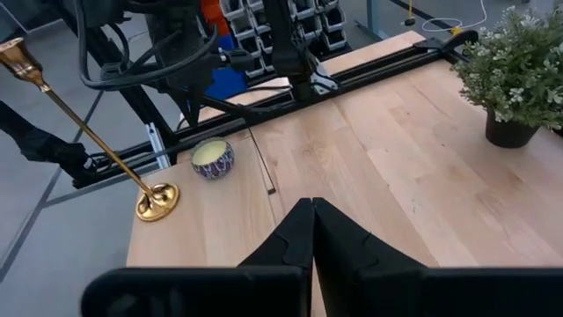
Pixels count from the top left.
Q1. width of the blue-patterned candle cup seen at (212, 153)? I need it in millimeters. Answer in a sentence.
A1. To fit around the blue-patterned candle cup seen at (212, 153), the fingers should spread 60 mm.

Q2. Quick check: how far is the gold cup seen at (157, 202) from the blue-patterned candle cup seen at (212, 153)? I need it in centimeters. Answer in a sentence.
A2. The straight-line distance between the gold cup seen at (157, 202) and the blue-patterned candle cup seen at (212, 153) is 10.4 cm.

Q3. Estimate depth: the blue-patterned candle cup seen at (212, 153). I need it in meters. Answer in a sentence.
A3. The range from the camera to the blue-patterned candle cup seen at (212, 153) is 0.406 m.

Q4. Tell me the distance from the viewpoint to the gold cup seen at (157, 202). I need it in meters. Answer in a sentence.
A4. In camera coordinates, the gold cup seen at (157, 202) has a depth of 0.400 m.

